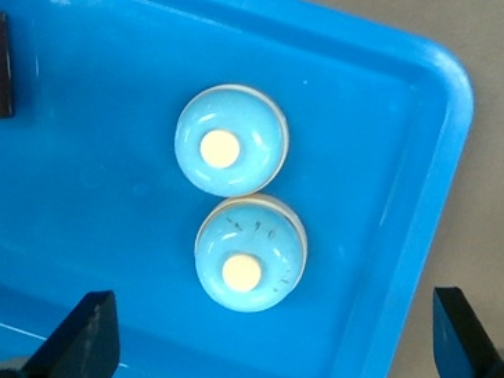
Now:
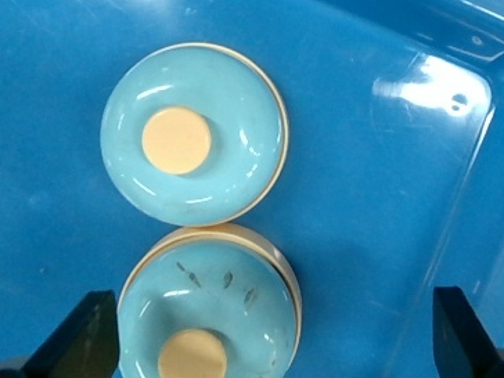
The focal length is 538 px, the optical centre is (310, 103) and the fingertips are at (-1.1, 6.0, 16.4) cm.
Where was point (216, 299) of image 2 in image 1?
[251, 236]
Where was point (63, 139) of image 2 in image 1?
[149, 148]
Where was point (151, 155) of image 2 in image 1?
[206, 157]
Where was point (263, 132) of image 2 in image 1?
[269, 138]
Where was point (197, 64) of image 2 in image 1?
[227, 101]
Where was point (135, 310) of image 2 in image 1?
[206, 246]
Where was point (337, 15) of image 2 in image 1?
[311, 57]
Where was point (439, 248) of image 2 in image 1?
[389, 199]
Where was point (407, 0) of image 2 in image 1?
[350, 49]
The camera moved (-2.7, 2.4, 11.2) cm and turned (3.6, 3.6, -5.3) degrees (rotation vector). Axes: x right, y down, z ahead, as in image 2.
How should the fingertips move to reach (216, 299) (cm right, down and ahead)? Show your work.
Same point in image 1: (251, 236)
Lens distortion: small
With the camera's turn undone = (251, 236) rotated by (-3.6, -3.6, 5.3) degrees = (201, 266)
Shift in y = 266 - 299 = -33 px
Pixels from centre = 266 - 103 = 163 px
Depth = (focal length * move down - pixels from centre * move ahead) / shift = (538 * 2.4 - 163 * 11.2) / (-33) = (1291.2 - 1825.6) / (-33) = -534.4 / (-33) = 16.2 cm
Right of the camera = (x - centre x) * depth / focal length = (216 - 310) * 16.2 / 538 = -2.8 cm
Down from the camera = (y - centre y) * depth / focal length = (299 - 103) * 16.2 / 538 = 5.9 cm
From the fingertips = (right, down, depth) - fingertips = (-2.8, 5.9, 16.2) - (-1.1, 6.0, 16.4) = (-1.7, -0.1, -0.2) cm
Between the fingers? yes
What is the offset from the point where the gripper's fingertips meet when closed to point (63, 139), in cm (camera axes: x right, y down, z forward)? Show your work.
Same point in image 1: (149, 148)
Lens distortion: small
With the camera's turn undone = (149, 148) rotated by (-3.6, -3.6, 5.3) degrees = (105, 166)
Shift in x = 105 - 63 = 42 px
Pixels from centre = 105 - 310 = -205 px
Depth = (focal length * move right - pixels from centre * move ahead) / shift = (538 * (-2.7) - (-205) * 11.2) / 42 = (-1452.6 - (-2296)) / 42 = 843.4 / 42 = 20.1 cm
Right of the camera = (x - centre x) * depth / focal length = (63 - 310) * 20.1 / 538 = -9.2 cm
Down from the camera = (y - centre y) * depth / focal length = (139 - 103) * 20.1 / 538 = 1.3 cm
From the fingertips = (right, down, depth) - fingertips = (-9.2, 1.3, 20.1) - (-1.1, 6.0, 16.4) = (-8.1, -4.7, 3.7) cm
Between the fingers? no
